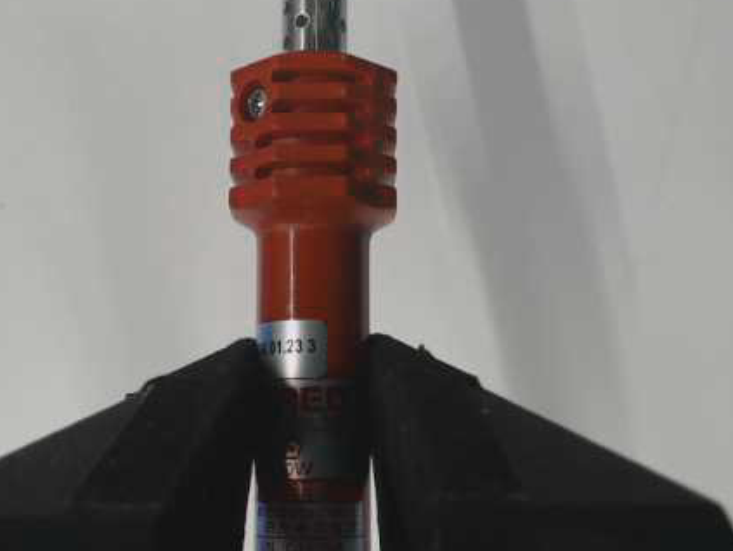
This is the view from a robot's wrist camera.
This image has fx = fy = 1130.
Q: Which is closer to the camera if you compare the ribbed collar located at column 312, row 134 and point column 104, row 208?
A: ribbed collar located at column 312, row 134
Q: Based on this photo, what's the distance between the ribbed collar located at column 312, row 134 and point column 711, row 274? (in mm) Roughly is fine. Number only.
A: 103
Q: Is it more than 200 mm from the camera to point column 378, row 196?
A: No.
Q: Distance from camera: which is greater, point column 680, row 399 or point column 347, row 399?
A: point column 680, row 399
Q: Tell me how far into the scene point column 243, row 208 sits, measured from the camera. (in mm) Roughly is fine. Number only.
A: 157
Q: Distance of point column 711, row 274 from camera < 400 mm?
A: Yes.
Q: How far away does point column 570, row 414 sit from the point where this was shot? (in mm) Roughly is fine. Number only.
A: 225
